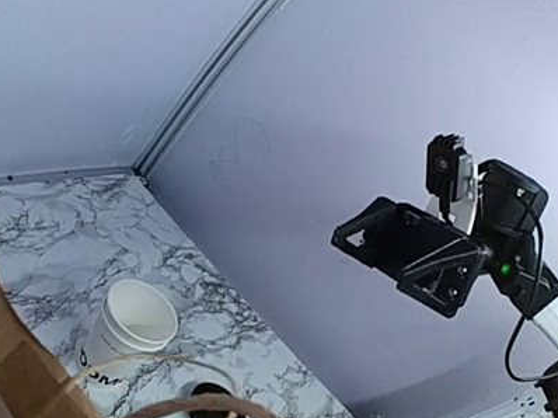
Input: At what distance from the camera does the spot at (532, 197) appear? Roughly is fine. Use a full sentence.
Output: In this image, the depth of the spot at (532, 197) is roughly 43 centimeters.
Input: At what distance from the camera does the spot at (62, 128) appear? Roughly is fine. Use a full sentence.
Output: In this image, the depth of the spot at (62, 128) is roughly 74 centimeters.
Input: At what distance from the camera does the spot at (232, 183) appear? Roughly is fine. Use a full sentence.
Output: In this image, the depth of the spot at (232, 183) is roughly 96 centimeters.
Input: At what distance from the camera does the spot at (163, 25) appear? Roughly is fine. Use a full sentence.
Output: In this image, the depth of the spot at (163, 25) is roughly 74 centimeters.
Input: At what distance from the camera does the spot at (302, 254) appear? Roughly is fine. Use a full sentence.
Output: In this image, the depth of the spot at (302, 254) is roughly 91 centimeters.
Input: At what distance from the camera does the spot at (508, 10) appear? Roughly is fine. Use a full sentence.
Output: In this image, the depth of the spot at (508, 10) is roughly 71 centimeters.
